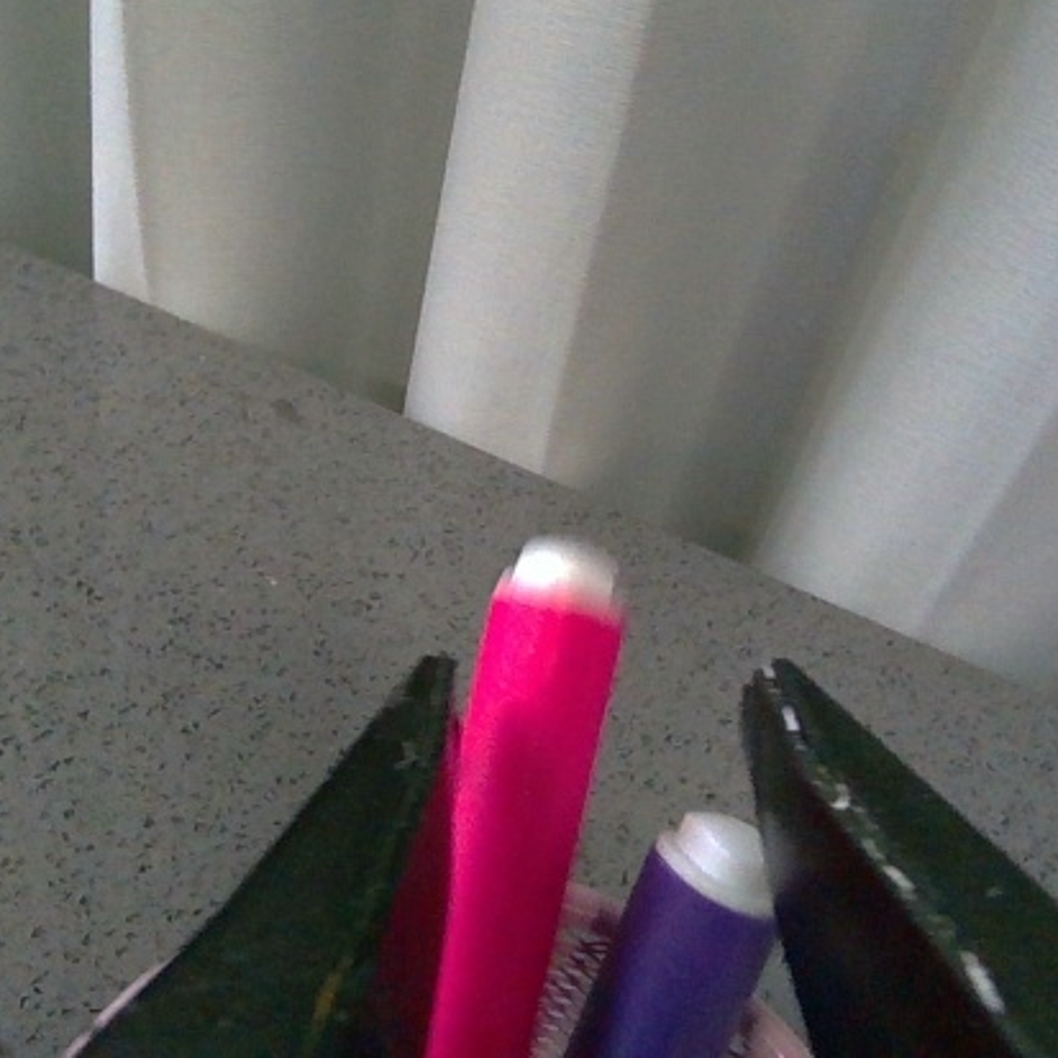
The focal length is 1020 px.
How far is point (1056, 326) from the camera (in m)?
0.263
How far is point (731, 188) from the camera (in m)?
0.326
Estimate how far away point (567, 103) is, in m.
0.288
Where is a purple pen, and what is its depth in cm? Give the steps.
Pixel: (664, 946)
Endpoints: (620, 923), (759, 978)
Size in pixels = sqrt((759 - 620)^2 + (978 - 923)^2) = 149 px
Actual size: about 1.4 cm
Depth = focal length * actual size / size in pixels = 1020 * 1.4 / 149 = 9.6 cm
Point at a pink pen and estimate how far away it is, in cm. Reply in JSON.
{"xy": [518, 815], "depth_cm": 10.3}
